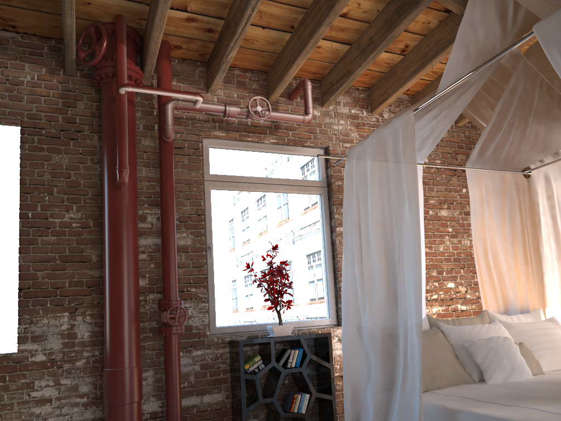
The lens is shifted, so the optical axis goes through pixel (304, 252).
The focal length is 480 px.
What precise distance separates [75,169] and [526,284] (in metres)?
3.78

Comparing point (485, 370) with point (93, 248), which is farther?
point (93, 248)

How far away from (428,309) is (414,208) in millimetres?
2691

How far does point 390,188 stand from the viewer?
2920 millimetres

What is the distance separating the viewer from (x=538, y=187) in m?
4.10

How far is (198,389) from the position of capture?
13.2ft

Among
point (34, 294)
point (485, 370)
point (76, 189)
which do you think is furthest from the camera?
point (76, 189)

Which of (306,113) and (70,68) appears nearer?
(70,68)

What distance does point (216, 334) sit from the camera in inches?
167

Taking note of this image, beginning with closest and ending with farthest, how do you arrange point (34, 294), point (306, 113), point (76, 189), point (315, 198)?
point (34, 294) < point (76, 189) < point (306, 113) < point (315, 198)

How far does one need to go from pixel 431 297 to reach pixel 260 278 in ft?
6.57

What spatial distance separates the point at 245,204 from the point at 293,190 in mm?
511

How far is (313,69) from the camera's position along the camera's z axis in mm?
4729

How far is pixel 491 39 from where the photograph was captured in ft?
9.13

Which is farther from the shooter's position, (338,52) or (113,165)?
(338,52)

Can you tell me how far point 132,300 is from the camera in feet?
11.9

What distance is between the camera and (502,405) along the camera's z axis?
2.45 meters

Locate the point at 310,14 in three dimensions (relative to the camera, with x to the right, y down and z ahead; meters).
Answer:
(0.04, -1.87, 3.80)

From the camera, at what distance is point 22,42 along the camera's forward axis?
3.84 meters

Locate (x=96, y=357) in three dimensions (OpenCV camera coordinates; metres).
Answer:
(-1.60, 0.81, 3.73)

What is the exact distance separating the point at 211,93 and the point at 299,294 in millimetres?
2037

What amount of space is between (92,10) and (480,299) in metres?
4.64

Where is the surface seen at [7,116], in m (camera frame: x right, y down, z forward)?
(-2.31, -1.05, 3.75)
